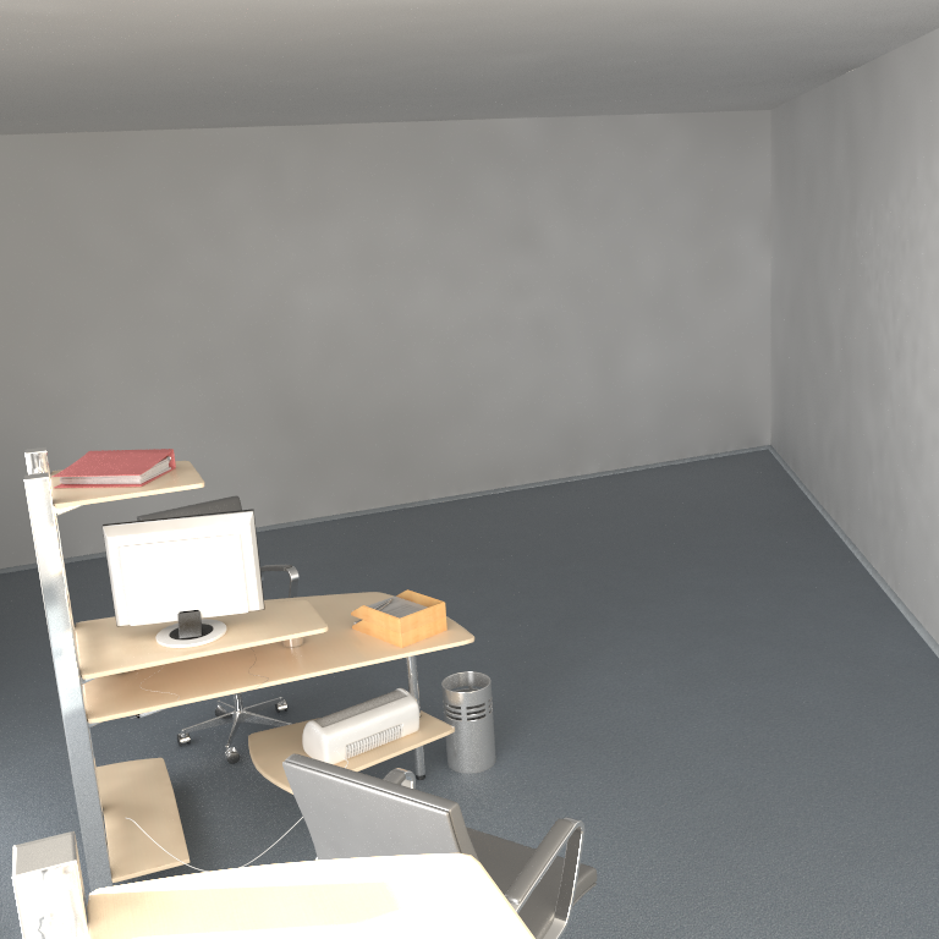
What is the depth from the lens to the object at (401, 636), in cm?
420.5
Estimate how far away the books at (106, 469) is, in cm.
373.1
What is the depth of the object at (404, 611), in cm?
419.2
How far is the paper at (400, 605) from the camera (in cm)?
419.7
